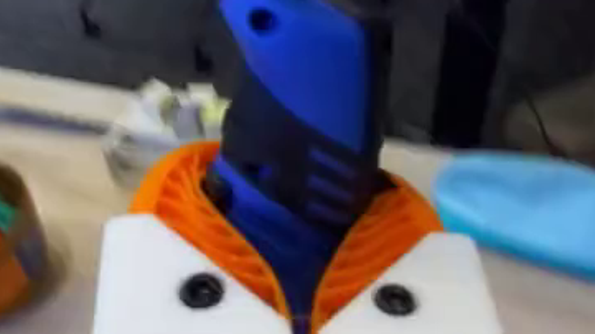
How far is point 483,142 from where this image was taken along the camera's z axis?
6.556 feet

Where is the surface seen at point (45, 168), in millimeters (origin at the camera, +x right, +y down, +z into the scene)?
(-301, 2, 719)

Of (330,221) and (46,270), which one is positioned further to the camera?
(46,270)

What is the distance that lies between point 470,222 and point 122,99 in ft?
1.565

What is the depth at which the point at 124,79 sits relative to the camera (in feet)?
7.813

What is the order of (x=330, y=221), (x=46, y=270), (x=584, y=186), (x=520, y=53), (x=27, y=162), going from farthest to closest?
1. (x=520, y=53)
2. (x=27, y=162)
3. (x=46, y=270)
4. (x=584, y=186)
5. (x=330, y=221)

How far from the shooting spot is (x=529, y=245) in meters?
0.593

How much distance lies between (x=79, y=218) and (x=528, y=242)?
46.9cm

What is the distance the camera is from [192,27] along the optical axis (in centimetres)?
262.3

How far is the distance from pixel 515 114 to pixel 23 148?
1.658 metres

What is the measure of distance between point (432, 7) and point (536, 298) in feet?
7.299

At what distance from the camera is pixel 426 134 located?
6.755ft

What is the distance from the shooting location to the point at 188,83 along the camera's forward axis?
2.364m

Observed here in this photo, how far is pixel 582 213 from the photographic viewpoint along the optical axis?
0.568 meters

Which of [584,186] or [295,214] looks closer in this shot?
[295,214]

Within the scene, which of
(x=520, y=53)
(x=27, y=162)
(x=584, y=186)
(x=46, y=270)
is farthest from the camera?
(x=520, y=53)

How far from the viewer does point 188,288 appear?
5.28 inches

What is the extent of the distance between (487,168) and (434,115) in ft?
4.409

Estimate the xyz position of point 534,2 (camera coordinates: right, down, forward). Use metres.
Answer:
(1.041, -0.726, 2.618)

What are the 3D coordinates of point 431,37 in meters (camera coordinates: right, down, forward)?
(0.550, -0.539, 2.467)

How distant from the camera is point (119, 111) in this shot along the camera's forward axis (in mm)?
791

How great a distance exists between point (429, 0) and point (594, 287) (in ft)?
7.416
